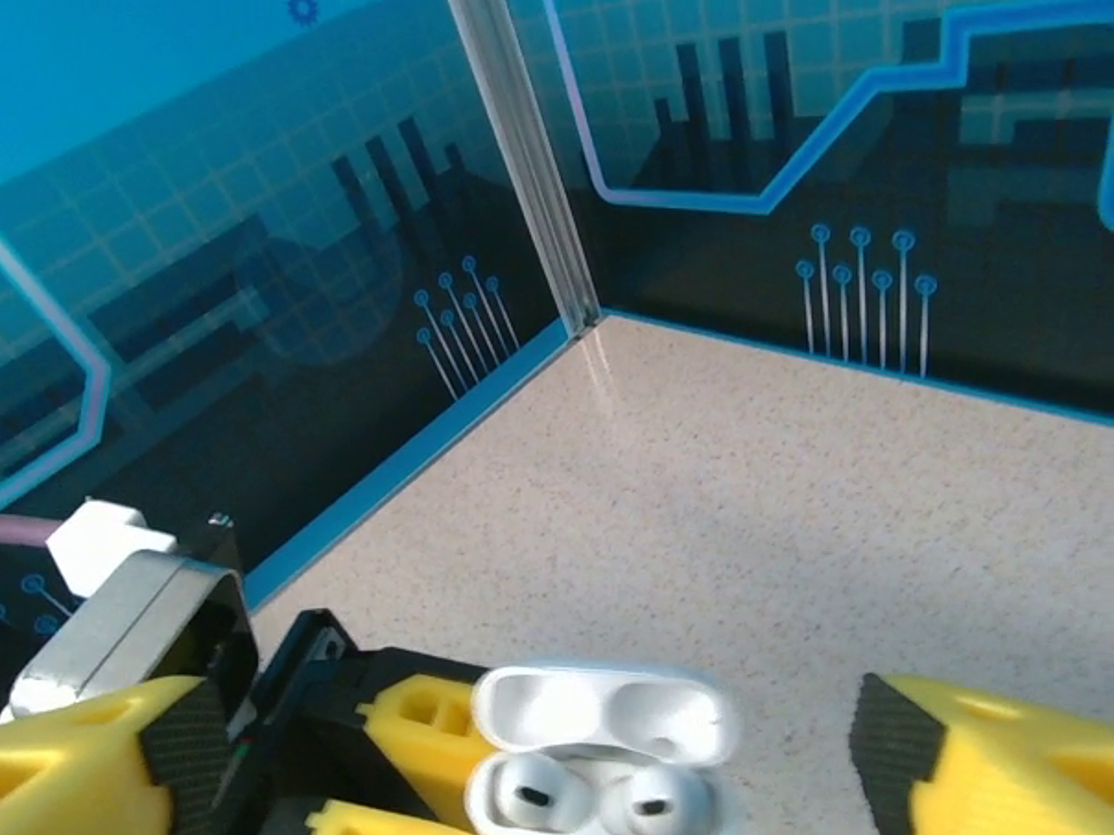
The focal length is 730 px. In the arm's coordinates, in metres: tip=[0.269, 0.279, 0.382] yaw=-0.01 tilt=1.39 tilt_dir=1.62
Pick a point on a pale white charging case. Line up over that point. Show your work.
Pale white charging case: at (607, 721)
Going straight down, the gripper lands: below the image
Gap right in the image ≈ -0.003 m
Gap up in the image ≈ 0.036 m
Image right, in the arm's axes = (cos(yaw), sin(yaw)) = (cos(-0.01), sin(-0.01)) = (1.000, -0.010)
Image up, in the arm's axes = (-sin(yaw), cos(yaw)) = (0.010, 1.000)
Move = gap right * image right + gap up * image up = -0.003 * (1.000, -0.010) + 0.036 * (0.010, 1.000) = (-0.003, 0.036) m
Goal = tip + move = (0.269, 0.279) + (-0.003, 0.036) = (0.266, 0.315) m
Distance to move = sqrt((-0.003)^2 + 0.036^2) = 0.036 m
Lined up already (within 0.02 m)? 0.036 >= 0.02, so no
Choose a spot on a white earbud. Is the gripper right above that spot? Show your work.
White earbud: at (537, 795)
Going straight down, the gripper lands: below the image
Gap right in the image ≈ -0.021 m
Gap up in the image ≈ 0.025 m
Image right, in the arm's axes = (cos(yaw), sin(yaw)) = (cos(-0.01), sin(-0.01)) = (1.000, -0.010)
Image up, in the arm's axes = (-sin(yaw), cos(yaw)) = (0.010, 1.000)
Move = gap right * image right + gap up * image up = -0.021 * (1.000, -0.010) + 0.025 * (0.010, 1.000) = (-0.021, 0.025) m
Goal = tip + move = (0.269, 0.279) + (-0.021, 0.025) = (0.248, 0.304) m
Distance to move = sqrt((-0.021)^2 + 0.025^2) = 0.033 m
Lined up (within 0.02 m)? 0.033 >= 0.02, so no
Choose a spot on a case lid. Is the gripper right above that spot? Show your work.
Case lid: at (664, 714)
Going straight down, the gripper lands: below the image
Gap right in the image ≈ 0.009 m
Gap up in the image ≈ 0.036 m
Image right, in the arm's axes = (cos(yaw), sin(yaw)) = (cos(-0.01), sin(-0.01)) = (1.000, -0.010)
Image up, in the arm's axes = (-sin(yaw), cos(yaw)) = (0.010, 1.000)
Move = gap right * image right + gap up * image up = 0.009 * (1.000, -0.010) + 0.036 * (0.010, 1.000) = (0.009, 0.036) m
Goal = tip + move = (0.269, 0.279) + (0.009, 0.036) = (0.278, 0.315) m
Distance to move = sqrt(0.009^2 + 0.036^2) = 0.037 m
Lined up (within 0.02 m)? 0.037 >= 0.02, so no
